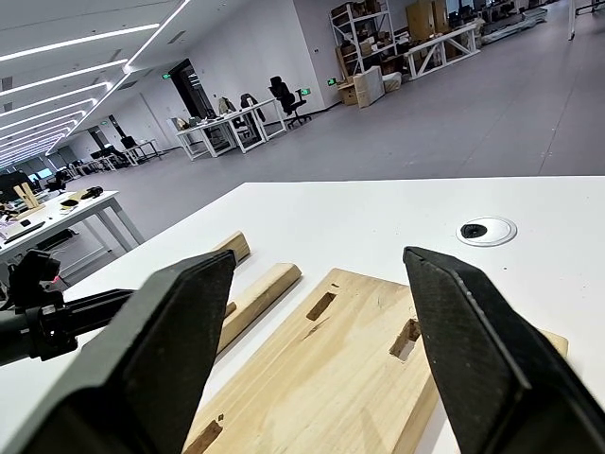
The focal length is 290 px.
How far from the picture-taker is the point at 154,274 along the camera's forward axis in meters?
0.07

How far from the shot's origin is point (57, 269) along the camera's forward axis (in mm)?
294

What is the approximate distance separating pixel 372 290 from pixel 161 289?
0.21 meters

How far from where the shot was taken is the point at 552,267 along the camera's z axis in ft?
0.80

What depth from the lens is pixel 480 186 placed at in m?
0.38

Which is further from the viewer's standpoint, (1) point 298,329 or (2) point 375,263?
(2) point 375,263

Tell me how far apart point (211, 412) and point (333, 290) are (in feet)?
0.46

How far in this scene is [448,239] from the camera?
0.32m

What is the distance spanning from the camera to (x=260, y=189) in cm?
73.6

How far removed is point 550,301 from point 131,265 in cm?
68.8

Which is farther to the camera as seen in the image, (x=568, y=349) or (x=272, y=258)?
(x=272, y=258)

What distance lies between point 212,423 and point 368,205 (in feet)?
1.15

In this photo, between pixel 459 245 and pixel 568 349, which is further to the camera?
pixel 459 245

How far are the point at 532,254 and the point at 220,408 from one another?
29.4 cm

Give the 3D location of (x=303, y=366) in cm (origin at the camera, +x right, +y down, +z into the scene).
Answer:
(-0.7, 9.5, 21.7)

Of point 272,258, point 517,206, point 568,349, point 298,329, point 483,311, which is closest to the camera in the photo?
point 483,311

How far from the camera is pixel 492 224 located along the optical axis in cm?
31.4

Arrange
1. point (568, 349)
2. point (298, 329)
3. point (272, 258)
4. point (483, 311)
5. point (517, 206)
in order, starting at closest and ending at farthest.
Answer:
point (483, 311) → point (568, 349) → point (298, 329) → point (517, 206) → point (272, 258)

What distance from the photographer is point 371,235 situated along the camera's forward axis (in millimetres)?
380

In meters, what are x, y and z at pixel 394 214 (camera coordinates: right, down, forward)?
(0.115, -0.038, 0.405)

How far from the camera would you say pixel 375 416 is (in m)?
0.17

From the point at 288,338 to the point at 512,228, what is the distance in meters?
0.25

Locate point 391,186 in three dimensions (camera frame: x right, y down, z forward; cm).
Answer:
(13.2, -9.1, 48.0)
